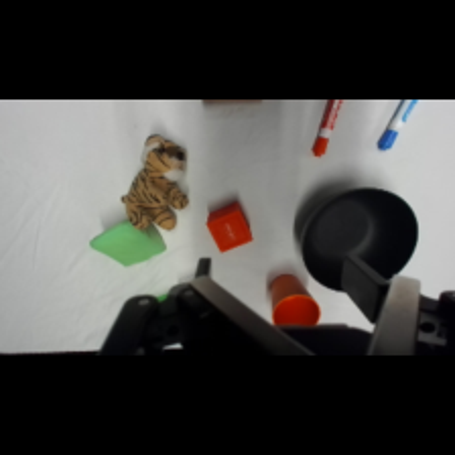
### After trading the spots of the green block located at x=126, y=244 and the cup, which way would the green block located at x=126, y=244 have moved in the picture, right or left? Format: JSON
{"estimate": "right"}

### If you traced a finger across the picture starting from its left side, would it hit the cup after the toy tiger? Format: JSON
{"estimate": "yes"}

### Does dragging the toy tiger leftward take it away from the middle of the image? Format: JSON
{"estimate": "yes"}

